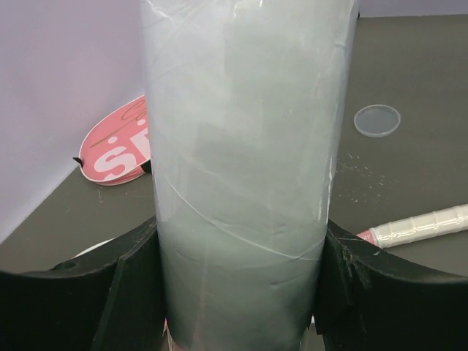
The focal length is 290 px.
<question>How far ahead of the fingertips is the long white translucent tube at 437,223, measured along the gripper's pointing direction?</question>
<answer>Estimated 3.2 inches.</answer>
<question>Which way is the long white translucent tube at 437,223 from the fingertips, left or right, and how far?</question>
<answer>I'd say 8.6 inches right.</answer>
